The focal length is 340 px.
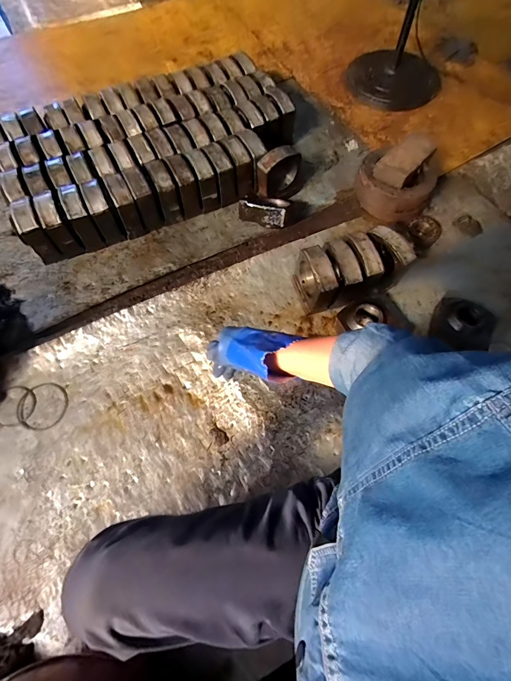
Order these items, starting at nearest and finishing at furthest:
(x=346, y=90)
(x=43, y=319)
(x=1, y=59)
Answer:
(x=43, y=319) < (x=346, y=90) < (x=1, y=59)

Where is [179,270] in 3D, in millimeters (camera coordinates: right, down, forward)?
(-261, -240, 1173)

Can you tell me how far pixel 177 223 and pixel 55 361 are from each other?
2.116 ft

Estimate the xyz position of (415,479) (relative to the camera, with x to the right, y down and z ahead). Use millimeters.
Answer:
(98, 85, 208)

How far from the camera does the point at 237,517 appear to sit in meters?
0.45

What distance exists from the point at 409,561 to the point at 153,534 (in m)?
0.33

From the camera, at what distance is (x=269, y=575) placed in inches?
16.52

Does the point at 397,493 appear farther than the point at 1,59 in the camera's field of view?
No

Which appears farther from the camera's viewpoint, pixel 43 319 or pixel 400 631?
pixel 43 319

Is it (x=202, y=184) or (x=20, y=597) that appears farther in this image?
(x=202, y=184)

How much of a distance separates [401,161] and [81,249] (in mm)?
1102

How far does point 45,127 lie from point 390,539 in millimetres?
1637

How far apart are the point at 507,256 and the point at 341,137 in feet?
2.66

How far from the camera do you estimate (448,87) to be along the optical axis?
1.45 metres

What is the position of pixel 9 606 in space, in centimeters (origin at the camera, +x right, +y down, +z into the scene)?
(-56.9, 61.7, 78.9)

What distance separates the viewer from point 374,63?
5.208 feet

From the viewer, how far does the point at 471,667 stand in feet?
0.53

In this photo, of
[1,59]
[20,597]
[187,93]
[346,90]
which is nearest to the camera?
[20,597]

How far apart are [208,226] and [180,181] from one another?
0.586ft

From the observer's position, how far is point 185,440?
95.0 cm

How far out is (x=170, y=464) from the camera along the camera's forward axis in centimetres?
92.0

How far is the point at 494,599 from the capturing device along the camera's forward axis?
15.8 centimetres

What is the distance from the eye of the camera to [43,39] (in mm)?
1820
